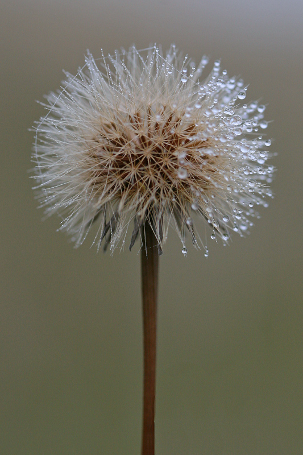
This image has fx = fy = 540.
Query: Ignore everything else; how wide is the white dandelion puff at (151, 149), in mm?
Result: 39 mm.
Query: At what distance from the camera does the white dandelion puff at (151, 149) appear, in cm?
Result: 8.6 cm.
